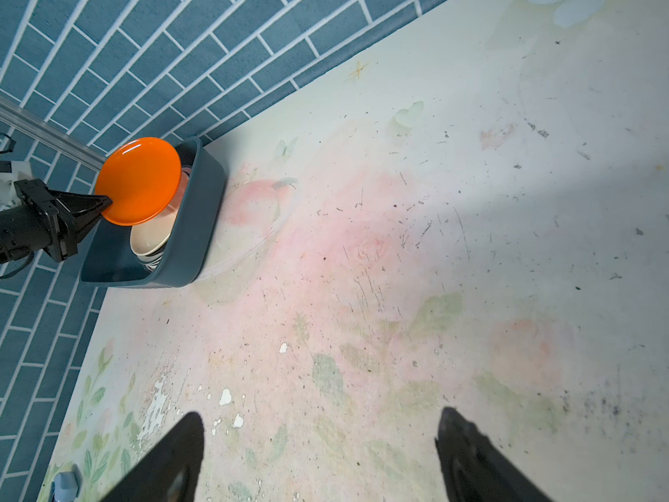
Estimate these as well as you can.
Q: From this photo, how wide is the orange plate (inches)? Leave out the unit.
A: 4.9
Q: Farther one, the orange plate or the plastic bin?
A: plastic bin
